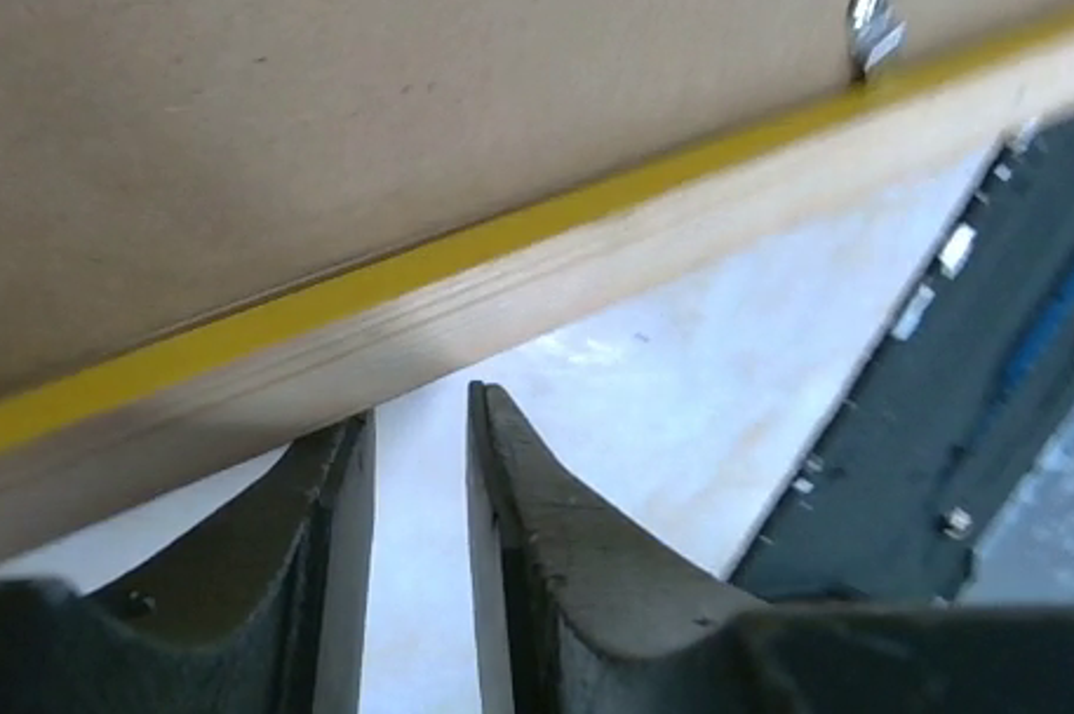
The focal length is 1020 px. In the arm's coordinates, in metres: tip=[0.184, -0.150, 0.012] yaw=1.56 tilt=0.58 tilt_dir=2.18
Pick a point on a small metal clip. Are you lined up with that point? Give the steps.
Small metal clip: at (870, 22)
Spot straight below the gripper: (410, 397)
Offset right in the picture ≈ 0.091 m
Offset up in the picture ≈ 0.042 m
Picture right, in the arm's axes = (cos(yaw), sin(yaw)) = (cos(1.56), sin(1.56)) = (0.011, 1.000)
Picture up, in the arm's axes = (-sin(yaw), cos(yaw)) = (-1.000, 0.011)
Move = offset right * picture right + offset up * picture up = 0.091 * (0.011, 1.000) + 0.042 * (-1.000, 0.011) = (-0.041, 0.091) m
New position = tip + move = (0.184, -0.150) + (-0.041, 0.091) = (0.143, -0.059) m
Distance to move = sqrt((-0.041)^2 + 0.091^2) = 0.100 m
Lined up (within 0.02 m)? 0.100 >= 0.02, so no
